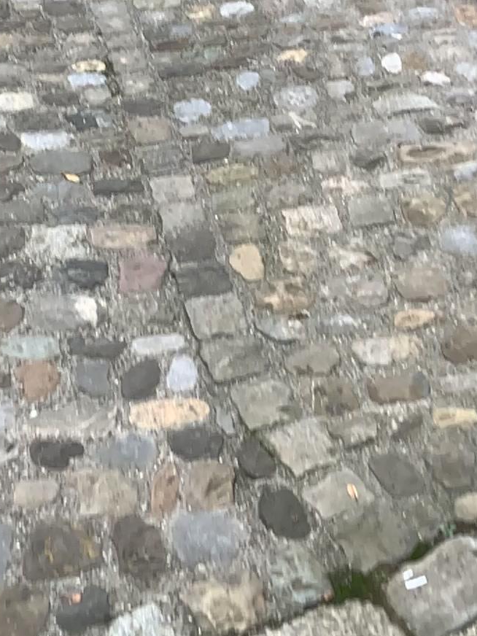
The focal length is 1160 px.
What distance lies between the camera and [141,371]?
5.94 feet

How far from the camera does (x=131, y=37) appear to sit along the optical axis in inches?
104

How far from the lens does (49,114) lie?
236 cm

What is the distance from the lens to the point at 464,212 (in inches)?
81.0

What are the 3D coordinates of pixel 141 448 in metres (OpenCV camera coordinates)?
(-0.14, 0.18, 1.69)

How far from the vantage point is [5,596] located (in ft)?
4.84

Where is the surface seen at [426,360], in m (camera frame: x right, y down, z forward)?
(0.29, 0.06, 1.80)

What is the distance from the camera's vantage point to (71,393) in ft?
5.81

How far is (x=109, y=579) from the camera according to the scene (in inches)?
59.2

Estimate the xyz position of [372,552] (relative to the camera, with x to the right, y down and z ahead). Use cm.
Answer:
(17, 30, 154)

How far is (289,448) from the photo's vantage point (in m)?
1.69

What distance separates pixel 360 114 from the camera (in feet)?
7.66
